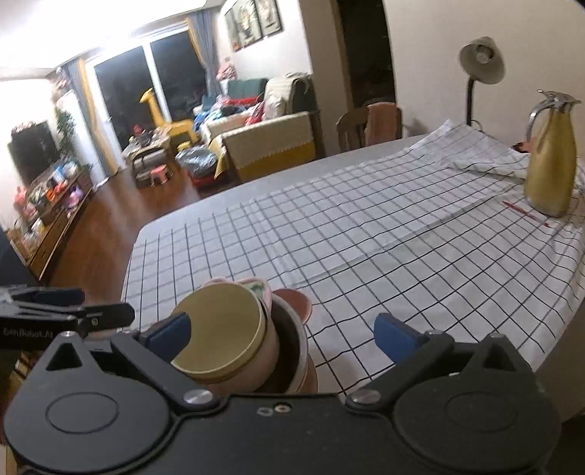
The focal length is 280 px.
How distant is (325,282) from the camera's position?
0.464 metres

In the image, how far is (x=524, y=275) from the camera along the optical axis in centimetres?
37.3

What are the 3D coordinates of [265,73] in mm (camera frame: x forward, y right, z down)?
(3021, -317, -1993)

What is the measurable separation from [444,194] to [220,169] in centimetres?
193.6

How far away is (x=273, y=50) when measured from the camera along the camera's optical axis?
8.372 feet

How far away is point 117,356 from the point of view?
0.069 meters

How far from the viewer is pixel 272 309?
325mm

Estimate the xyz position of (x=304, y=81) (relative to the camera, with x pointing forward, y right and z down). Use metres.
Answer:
(2.123, 0.106, -1.309)

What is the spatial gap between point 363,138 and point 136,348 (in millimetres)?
1502

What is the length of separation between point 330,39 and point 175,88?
10.788 ft

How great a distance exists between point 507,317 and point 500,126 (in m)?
0.916

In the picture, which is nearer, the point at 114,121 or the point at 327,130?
the point at 327,130

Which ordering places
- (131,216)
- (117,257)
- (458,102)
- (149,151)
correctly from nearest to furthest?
(458,102), (117,257), (131,216), (149,151)

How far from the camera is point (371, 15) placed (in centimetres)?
235.0

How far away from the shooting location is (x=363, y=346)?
0.354 m

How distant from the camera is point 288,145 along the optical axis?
2229 millimetres

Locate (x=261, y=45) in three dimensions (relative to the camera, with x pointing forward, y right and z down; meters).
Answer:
(2.747, -0.344, -2.236)

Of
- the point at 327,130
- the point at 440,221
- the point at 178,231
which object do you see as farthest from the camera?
the point at 327,130

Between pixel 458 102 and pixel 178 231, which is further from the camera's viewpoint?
pixel 458 102

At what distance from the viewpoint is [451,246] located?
1.550 feet

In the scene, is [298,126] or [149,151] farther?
[149,151]

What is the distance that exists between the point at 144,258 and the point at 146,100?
15.059ft

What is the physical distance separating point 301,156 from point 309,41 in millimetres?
1014
